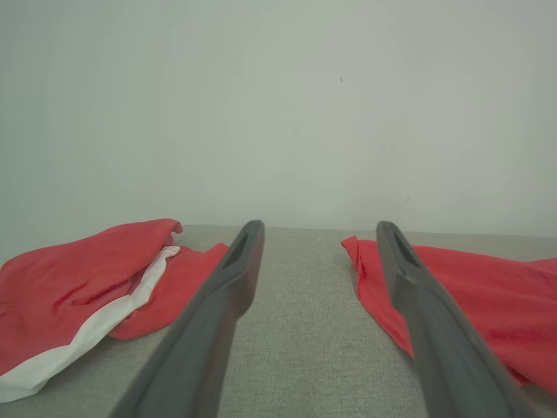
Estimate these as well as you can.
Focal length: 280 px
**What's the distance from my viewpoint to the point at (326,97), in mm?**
567

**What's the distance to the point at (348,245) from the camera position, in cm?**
33.9

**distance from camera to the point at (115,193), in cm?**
67.2

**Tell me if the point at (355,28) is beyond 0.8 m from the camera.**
No

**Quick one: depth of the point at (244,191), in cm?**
65.0

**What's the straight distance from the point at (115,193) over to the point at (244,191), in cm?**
29.2

